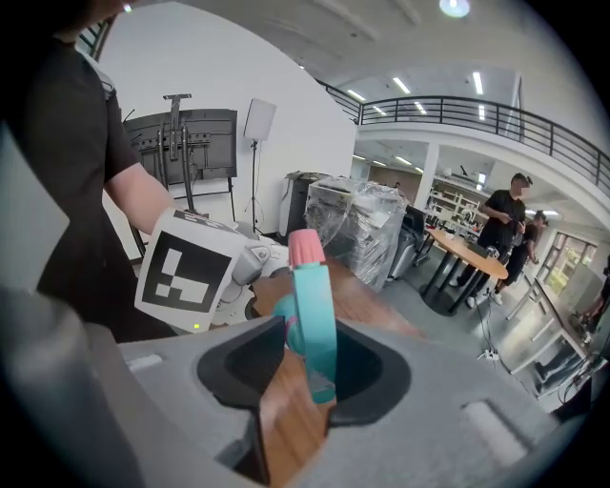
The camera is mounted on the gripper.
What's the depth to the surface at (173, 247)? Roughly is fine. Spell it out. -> seven centimetres
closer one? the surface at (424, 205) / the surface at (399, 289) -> the surface at (399, 289)
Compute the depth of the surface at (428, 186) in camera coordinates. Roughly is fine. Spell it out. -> two hundred fifty-two centimetres
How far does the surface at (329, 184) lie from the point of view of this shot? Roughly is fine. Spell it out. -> eighty-seven centimetres
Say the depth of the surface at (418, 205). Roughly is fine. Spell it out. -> two hundred seventy-nine centimetres
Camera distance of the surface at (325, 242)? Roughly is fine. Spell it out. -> eighty-five centimetres
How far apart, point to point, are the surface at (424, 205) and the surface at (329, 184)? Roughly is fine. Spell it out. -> three hundred twenty centimetres
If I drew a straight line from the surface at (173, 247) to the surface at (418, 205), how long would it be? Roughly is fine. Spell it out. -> three hundred ninety-three centimetres
